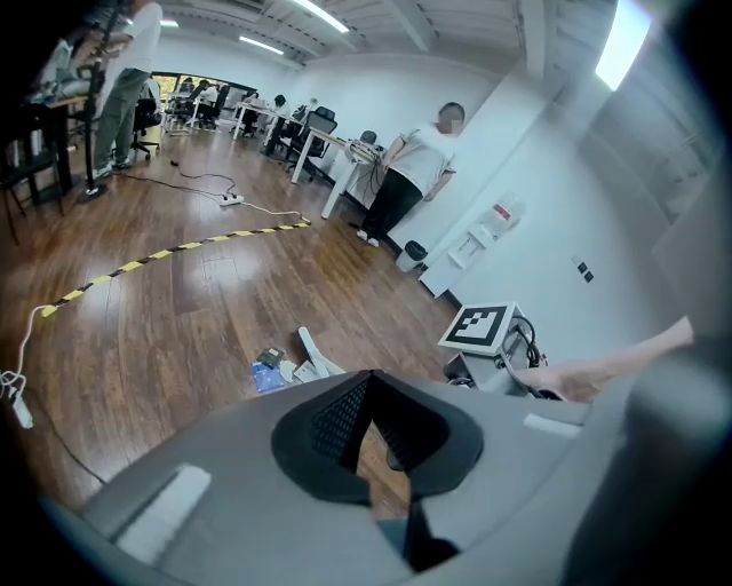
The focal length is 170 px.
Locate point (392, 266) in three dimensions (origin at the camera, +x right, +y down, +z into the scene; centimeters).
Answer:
(27.1, -22.8, 180.1)

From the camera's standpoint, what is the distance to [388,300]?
133.5cm

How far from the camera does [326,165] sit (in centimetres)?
280.7

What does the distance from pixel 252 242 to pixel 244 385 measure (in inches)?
33.62

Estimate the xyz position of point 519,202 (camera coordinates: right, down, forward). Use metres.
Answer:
(1.432, -0.806, 1.210)

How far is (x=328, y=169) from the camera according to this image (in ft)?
9.193

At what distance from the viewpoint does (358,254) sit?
157.9 cm

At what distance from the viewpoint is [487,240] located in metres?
1.420

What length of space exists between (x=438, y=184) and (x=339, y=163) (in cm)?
203.3

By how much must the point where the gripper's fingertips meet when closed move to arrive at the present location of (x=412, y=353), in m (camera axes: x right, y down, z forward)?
(0.290, 0.379, 0.972)

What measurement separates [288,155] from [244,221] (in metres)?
2.621

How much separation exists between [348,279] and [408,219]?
1177 millimetres

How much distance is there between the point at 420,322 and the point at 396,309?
248 millimetres

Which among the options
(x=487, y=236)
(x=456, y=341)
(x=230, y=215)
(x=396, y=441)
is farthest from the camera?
(x=487, y=236)

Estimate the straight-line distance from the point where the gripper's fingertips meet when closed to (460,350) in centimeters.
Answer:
8.5

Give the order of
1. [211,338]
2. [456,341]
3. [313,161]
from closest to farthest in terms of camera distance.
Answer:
[456,341], [211,338], [313,161]

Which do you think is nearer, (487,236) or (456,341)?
(456,341)

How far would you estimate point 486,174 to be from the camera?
133.5cm

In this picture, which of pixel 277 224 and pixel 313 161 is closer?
pixel 277 224

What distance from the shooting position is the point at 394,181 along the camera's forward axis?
1.504m

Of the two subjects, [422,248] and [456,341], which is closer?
[456,341]

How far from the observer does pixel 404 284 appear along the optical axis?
166.5 centimetres

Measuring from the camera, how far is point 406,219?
6.309 ft

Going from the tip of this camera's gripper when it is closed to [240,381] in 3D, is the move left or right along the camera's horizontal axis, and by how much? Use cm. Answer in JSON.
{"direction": "left", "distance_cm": 47.0}

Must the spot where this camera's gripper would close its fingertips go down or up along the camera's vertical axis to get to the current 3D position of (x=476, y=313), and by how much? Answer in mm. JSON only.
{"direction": "up", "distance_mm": 26}

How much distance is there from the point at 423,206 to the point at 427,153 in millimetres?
594

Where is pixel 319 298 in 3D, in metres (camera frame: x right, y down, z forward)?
(-0.277, 0.061, 0.988)
